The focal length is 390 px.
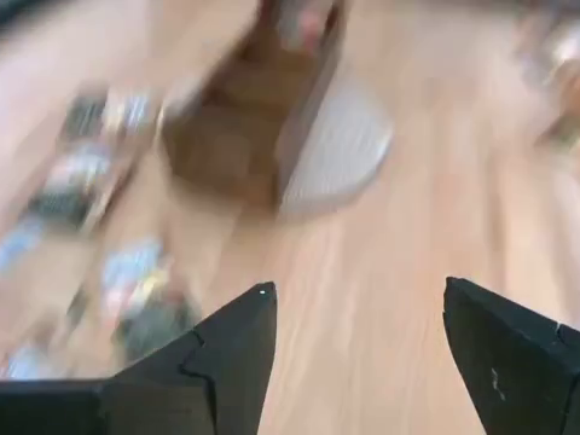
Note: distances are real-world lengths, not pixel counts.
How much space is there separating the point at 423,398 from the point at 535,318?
154mm

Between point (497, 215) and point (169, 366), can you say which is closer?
point (169, 366)

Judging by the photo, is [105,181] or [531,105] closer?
[105,181]

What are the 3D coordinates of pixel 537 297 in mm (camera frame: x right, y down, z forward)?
(165, 53, 246)

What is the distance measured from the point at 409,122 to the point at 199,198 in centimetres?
20.1

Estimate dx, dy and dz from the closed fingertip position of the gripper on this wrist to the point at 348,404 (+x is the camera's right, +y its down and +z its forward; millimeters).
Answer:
(12, 78, 94)

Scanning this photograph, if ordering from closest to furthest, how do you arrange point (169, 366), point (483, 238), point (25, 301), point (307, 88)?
point (169, 366)
point (25, 301)
point (483, 238)
point (307, 88)

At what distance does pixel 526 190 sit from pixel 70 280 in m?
0.335

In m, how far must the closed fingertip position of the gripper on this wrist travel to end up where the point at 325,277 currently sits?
0.142

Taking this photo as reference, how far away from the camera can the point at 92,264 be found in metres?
0.238

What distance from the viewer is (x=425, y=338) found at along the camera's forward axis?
226 millimetres

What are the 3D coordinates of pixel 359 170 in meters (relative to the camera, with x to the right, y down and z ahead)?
(0.056, -0.037, 0.310)

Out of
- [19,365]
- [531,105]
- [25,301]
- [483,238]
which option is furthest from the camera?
[531,105]

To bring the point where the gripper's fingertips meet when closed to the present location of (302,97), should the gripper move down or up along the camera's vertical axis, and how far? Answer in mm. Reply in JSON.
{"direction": "up", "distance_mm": 112}

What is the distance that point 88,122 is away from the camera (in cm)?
32.5

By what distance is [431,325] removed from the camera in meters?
0.231

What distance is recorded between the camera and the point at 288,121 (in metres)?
0.275

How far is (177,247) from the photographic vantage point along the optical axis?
255 millimetres

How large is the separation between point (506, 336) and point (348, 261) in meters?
0.186

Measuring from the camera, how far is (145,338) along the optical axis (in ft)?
0.709

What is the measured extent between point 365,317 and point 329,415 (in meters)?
0.060

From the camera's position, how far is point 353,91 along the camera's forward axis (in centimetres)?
37.8

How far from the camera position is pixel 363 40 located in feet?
1.448

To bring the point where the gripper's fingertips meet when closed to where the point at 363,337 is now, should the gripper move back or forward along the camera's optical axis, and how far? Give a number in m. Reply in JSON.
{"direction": "forward", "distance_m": 0.117}

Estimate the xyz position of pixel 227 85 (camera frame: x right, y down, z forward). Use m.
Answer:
(-0.046, -0.099, 0.299)

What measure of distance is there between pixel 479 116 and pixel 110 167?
1.072 ft

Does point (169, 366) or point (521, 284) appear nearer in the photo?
point (169, 366)
